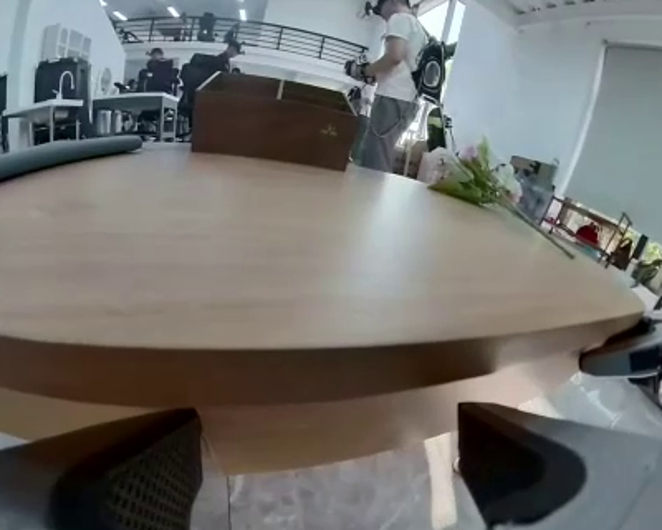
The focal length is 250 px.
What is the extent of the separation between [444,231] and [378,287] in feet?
0.254

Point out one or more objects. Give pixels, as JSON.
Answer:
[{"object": "wooden panel", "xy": [336, 423]}]

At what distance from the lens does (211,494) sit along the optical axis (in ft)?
0.897

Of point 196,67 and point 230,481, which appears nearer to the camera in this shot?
point 230,481

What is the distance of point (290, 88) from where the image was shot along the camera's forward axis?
1.076ft

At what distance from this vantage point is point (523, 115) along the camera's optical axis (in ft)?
6.977

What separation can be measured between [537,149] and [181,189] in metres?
3.152

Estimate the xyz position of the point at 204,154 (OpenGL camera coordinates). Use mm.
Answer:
(-140, 124, -250)

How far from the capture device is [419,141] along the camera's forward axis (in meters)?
3.400

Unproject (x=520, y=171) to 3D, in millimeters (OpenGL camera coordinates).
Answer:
(1587, 811, -1758)

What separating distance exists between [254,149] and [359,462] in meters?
0.532

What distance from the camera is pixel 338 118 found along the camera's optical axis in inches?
10.85

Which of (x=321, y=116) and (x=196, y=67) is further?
(x=196, y=67)

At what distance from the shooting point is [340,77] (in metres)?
5.516

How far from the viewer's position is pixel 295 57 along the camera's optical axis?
515.3 centimetres

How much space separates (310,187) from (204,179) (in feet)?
0.181

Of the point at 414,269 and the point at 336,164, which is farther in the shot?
the point at 336,164

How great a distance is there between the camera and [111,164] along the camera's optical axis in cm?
12.3
